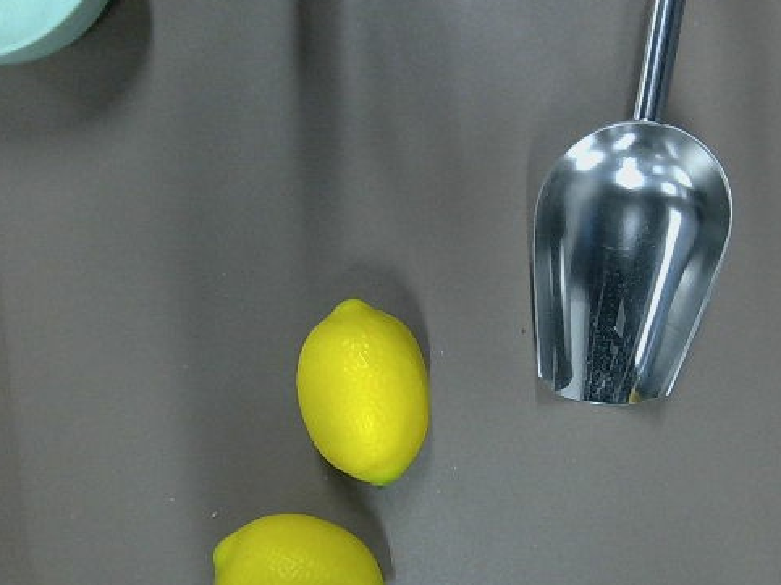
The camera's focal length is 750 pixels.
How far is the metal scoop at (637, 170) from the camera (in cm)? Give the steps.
Physical span ≈ 8.4 cm
Endpoints: (570, 148), (731, 202)
Span in pixels = √((731 - 570)² + (202 - 148)²) = 170 px
Distance from the camera = focal length × physical span / span in pixels = 750 × 8.4 / 170 = 37.1 cm
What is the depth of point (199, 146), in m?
0.404
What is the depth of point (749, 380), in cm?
41.0
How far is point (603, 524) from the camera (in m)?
0.412
